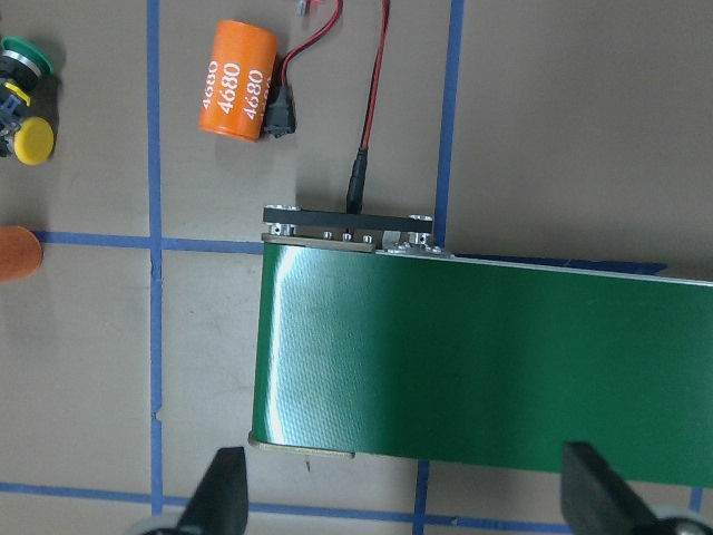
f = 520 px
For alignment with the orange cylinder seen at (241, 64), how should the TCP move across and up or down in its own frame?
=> 0.100 m to the left, 0.181 m up.
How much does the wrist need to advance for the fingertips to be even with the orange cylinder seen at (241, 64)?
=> 0.236 m.
